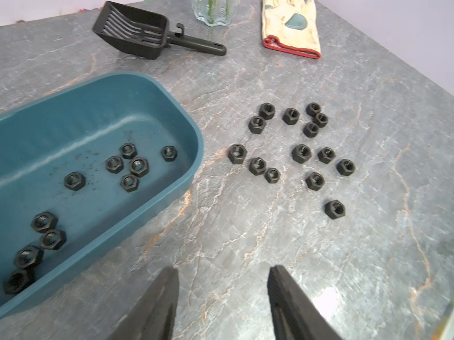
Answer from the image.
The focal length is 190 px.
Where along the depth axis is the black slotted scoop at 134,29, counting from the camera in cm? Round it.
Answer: It's 37 centimeters away.
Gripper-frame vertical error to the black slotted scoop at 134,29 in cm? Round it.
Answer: Jog 14 centimeters up.
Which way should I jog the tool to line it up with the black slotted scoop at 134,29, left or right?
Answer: Should be left.
